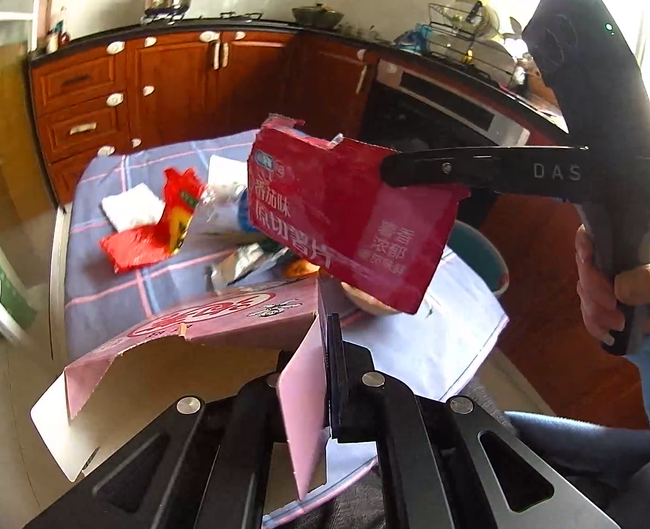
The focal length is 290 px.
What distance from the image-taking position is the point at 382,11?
1114mm

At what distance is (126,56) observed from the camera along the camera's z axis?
2.224ft

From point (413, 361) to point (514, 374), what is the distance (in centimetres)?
79.1

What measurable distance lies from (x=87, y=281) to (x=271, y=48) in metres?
1.26

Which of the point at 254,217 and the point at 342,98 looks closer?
the point at 254,217

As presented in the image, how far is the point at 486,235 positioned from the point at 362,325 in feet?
2.10

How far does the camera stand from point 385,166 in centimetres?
15.2

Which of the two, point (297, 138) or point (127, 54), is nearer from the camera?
point (297, 138)

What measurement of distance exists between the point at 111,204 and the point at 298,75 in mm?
1168

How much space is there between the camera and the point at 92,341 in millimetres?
238

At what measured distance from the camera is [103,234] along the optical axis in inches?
13.52

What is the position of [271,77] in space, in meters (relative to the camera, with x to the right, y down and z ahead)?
(-0.258, -0.892, 1.140)

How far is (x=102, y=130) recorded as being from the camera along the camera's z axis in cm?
82.3

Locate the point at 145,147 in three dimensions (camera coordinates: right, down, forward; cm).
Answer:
(-80.2, -51.4, 101.4)

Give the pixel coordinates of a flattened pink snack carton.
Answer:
(219,323)

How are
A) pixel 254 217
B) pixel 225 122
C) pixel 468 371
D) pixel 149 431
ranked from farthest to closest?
pixel 225 122 > pixel 468 371 > pixel 254 217 > pixel 149 431

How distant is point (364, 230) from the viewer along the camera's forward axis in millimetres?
187

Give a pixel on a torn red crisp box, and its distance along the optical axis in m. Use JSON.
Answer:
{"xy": [330, 211], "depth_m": 0.194}

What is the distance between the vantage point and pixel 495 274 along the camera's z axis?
23.56 inches
